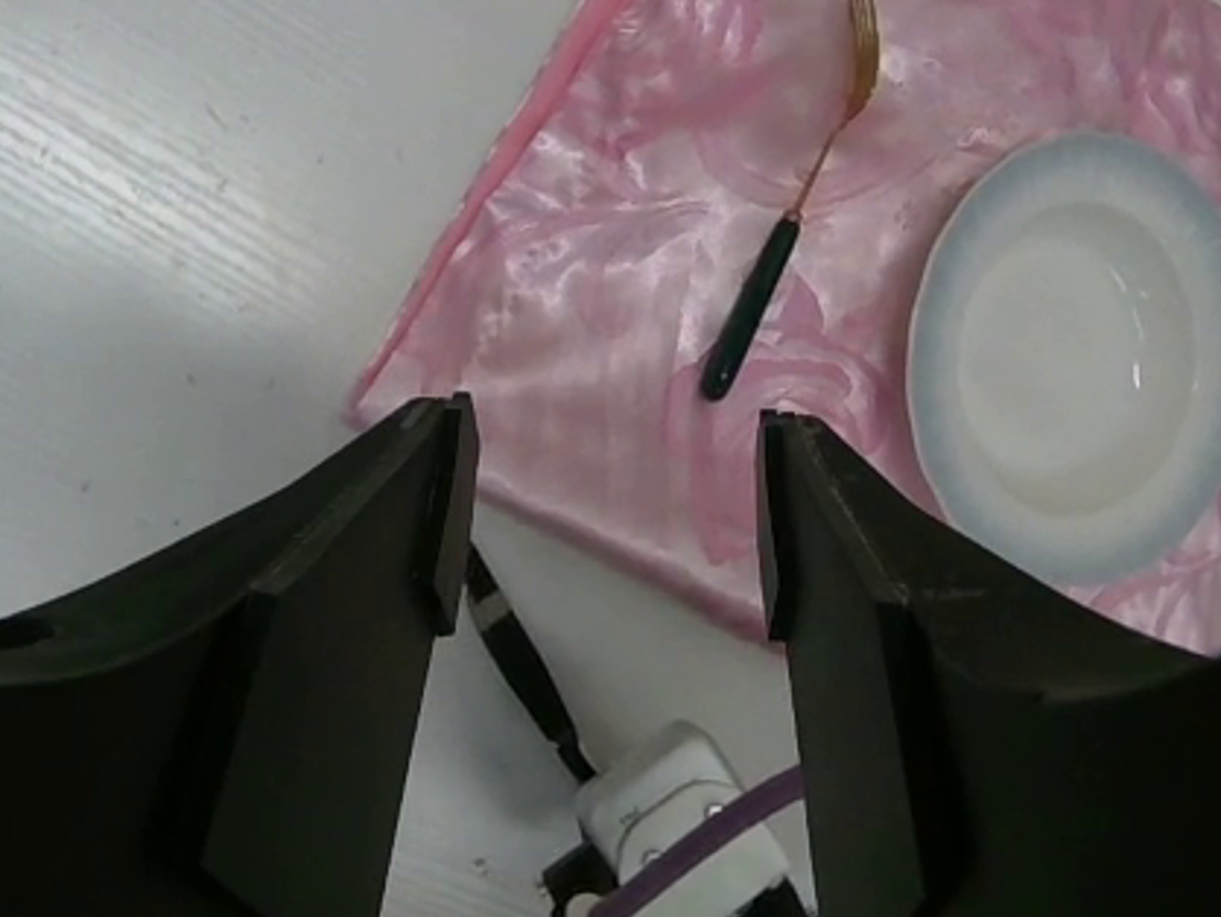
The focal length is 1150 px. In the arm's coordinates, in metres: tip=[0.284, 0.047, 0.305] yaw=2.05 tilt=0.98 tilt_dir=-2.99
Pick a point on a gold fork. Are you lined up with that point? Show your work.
Gold fork: pixel (866, 36)
Going straight down, the gripper lands at: (295, 361)
Gap right in the picture ≈ 0.234 m
Gap up in the picture ≈ 0.141 m
Picture right, in the arm's axes = (cos(yaw), sin(yaw)) = (cos(2.05), sin(2.05)) = (-0.461, 0.887)
Picture up, in the arm's axes = (-sin(yaw), cos(yaw)) = (-0.887, -0.461)
Move = gap right × picture right + gap up × picture up = 0.234 × (-0.461, 0.887) + 0.141 × (-0.887, -0.461) = (-0.233, 0.143) m
New position = tip + move = (0.284, 0.047) + (-0.233, 0.143) = (0.051, 0.190) m
Length of the move = √((-0.233)² + 0.143²) = 0.273 m
Lined up (within 0.02 m)? 0.273 ≥ 0.02, so no
